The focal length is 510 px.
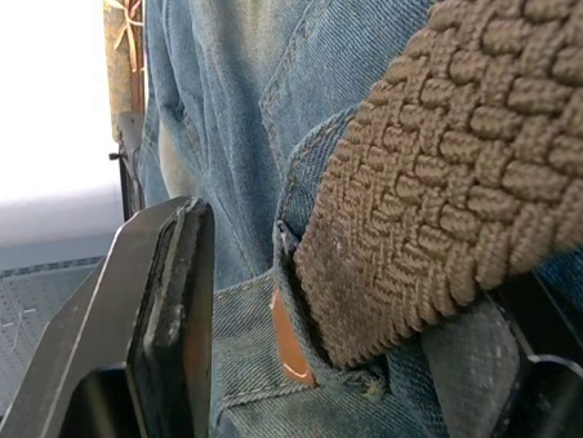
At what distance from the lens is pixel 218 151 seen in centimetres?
25.2

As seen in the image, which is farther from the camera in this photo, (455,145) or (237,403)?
(237,403)

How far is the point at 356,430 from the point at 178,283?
6.8cm

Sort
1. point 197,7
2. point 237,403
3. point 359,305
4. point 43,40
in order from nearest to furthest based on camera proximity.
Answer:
point 359,305 < point 237,403 < point 197,7 < point 43,40

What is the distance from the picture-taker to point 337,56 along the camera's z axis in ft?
0.44

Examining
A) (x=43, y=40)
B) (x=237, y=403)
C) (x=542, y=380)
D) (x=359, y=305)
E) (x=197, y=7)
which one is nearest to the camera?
(x=542, y=380)

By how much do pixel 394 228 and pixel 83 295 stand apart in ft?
0.15

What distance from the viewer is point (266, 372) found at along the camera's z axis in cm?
14.7

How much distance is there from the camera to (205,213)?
80 mm

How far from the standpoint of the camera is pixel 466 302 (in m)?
0.07

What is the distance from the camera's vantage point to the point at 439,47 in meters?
0.07

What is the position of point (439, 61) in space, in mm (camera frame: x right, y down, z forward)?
(19, -21, 66)

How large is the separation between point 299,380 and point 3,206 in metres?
0.91

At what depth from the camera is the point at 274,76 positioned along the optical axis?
0.586ft

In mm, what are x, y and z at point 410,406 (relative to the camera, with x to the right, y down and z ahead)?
(23, 37, 101)

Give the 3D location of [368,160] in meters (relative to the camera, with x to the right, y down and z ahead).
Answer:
(0.012, -0.009, 0.081)

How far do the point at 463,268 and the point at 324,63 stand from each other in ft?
0.30

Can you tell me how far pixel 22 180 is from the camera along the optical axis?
856mm

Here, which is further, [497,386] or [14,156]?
[14,156]

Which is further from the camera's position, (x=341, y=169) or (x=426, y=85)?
(x=341, y=169)

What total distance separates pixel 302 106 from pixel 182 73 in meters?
0.16

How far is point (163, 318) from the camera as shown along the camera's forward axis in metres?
0.06
